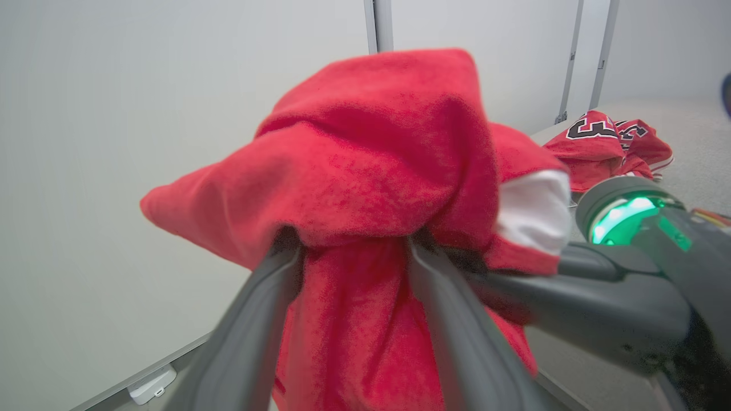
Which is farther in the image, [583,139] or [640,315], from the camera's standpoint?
[583,139]

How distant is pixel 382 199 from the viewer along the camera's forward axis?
0.073 m

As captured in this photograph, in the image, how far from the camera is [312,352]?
8.5cm

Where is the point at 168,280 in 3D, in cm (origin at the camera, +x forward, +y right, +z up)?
(57.5, -41.3, -17.5)

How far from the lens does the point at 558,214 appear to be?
72 millimetres

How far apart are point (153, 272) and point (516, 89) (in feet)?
4.264

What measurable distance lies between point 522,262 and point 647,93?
5.150ft

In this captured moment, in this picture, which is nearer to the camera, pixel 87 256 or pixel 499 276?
pixel 499 276

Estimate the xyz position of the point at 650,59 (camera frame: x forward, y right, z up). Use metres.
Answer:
(1.050, 1.130, 0.550)

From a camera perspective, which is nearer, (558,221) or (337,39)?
(558,221)

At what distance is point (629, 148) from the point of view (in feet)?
1.403

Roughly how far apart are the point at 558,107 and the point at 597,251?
1613 mm

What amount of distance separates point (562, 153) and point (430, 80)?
0.461 metres

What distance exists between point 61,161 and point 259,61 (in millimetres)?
367

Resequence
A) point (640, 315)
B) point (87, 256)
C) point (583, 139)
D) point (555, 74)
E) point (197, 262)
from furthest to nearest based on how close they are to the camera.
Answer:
point (555, 74)
point (197, 262)
point (87, 256)
point (583, 139)
point (640, 315)

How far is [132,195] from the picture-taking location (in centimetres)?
49.2

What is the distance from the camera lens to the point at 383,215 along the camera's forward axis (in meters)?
0.074

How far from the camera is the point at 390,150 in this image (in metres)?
0.074

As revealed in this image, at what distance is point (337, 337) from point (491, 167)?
6.8cm

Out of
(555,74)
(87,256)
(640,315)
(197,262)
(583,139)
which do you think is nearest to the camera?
(640,315)

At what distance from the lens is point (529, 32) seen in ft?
3.355

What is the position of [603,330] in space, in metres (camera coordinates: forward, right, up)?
(0.072, 0.063, -0.035)

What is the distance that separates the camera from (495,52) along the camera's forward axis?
0.949 meters
